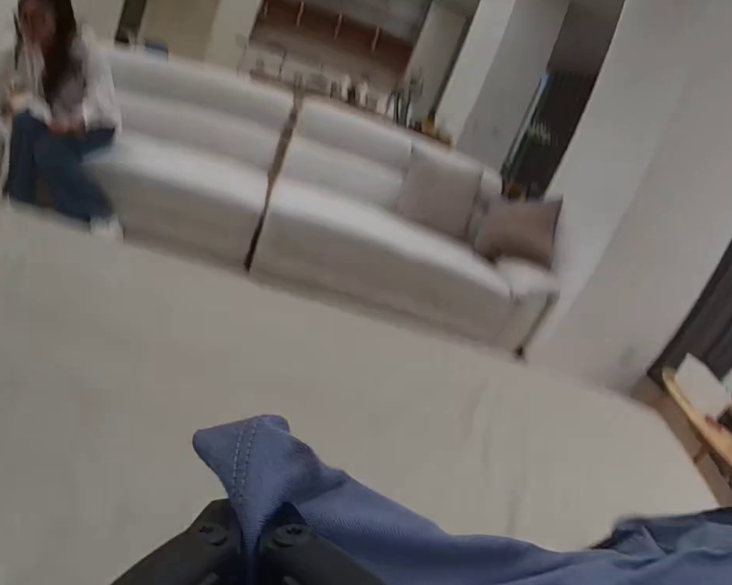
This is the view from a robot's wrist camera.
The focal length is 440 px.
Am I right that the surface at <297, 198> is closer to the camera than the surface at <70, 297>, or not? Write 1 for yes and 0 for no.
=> 0
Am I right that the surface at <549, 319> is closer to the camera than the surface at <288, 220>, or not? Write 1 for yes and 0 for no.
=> 0
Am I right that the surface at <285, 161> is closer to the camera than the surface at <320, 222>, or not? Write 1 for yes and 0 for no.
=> 0
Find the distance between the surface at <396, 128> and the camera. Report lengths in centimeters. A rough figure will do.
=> 222 centimeters
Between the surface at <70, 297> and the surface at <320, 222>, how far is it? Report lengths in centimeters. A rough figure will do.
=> 123 centimeters
